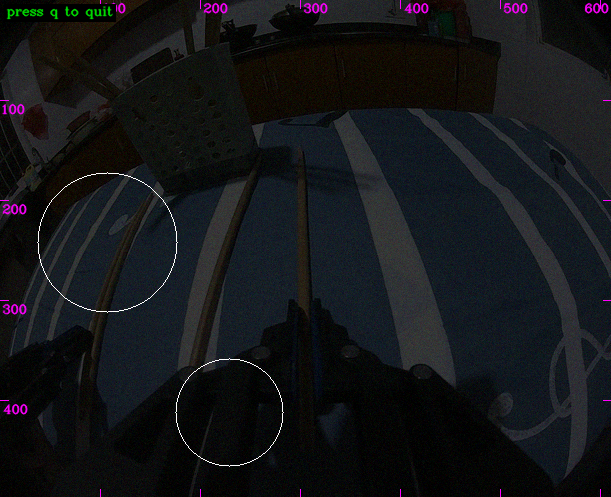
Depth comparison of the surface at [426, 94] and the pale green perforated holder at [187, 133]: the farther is the surface at [426, 94].
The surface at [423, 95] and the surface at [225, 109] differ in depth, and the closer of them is the surface at [225, 109].
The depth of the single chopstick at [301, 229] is seventeen centimetres.
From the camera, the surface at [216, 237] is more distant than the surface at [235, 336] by six centimetres.
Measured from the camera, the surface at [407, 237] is sixteen centimetres away.
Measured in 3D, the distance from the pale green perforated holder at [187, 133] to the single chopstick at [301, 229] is sixteen centimetres.
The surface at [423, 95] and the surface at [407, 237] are one hundred fifty-two centimetres apart.
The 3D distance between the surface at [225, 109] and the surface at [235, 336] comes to nineteen centimetres.
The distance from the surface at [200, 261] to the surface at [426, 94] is one hundred sixty-one centimetres.
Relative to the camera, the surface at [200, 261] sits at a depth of eighteen centimetres.
